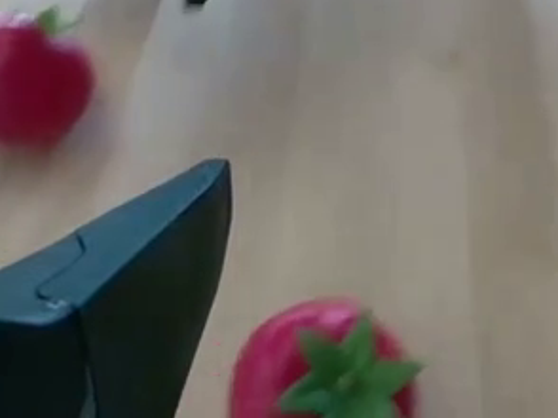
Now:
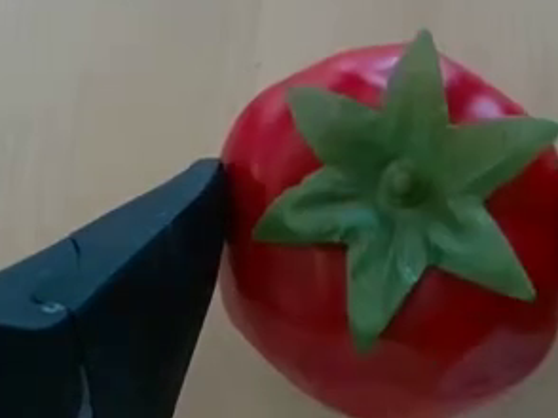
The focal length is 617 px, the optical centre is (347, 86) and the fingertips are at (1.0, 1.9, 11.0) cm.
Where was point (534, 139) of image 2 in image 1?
[411, 372]
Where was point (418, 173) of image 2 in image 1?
[358, 381]
